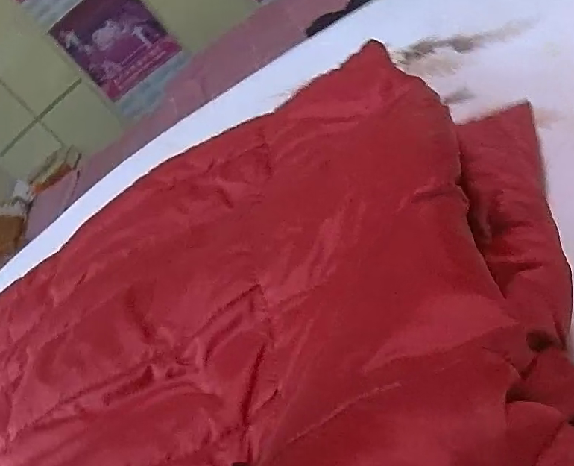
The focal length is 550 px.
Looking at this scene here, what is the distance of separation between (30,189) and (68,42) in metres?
0.726

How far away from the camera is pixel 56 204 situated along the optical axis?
1.758 m

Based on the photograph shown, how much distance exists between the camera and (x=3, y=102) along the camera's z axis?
223.1cm

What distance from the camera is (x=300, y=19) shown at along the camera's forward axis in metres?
1.498

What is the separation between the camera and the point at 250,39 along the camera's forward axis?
163.4 centimetres

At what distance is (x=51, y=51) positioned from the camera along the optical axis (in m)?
2.179

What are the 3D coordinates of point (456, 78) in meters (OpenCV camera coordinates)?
(0.094, -0.091, 0.303)

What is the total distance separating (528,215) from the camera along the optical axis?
6.84 inches

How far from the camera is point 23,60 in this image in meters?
2.171

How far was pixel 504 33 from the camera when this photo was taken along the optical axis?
0.315 metres

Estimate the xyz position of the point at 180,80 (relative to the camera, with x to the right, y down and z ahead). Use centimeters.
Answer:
(-34.6, -51.0, 178.8)

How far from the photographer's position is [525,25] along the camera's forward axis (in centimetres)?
30.9

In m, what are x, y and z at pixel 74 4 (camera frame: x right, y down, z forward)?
(-0.874, -0.993, 2.110)
